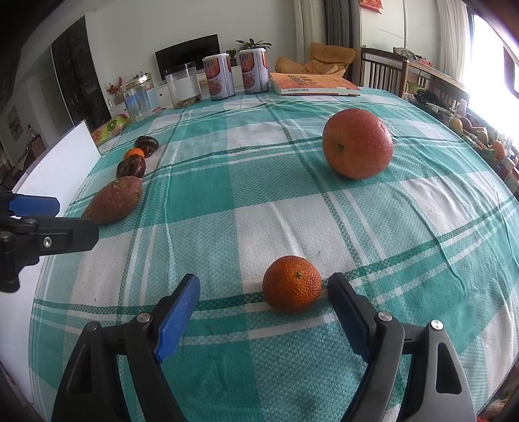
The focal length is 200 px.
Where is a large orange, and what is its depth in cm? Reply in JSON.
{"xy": [291, 280], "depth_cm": 9.7}
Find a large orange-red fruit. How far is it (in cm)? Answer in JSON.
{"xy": [357, 142], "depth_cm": 14.5}
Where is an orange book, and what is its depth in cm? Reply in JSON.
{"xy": [285, 84], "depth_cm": 37.9}
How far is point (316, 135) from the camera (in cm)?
23.9
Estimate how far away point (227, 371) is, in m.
0.087
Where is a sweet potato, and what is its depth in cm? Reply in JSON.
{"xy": [114, 203], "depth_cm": 15.5}
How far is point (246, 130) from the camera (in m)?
0.269
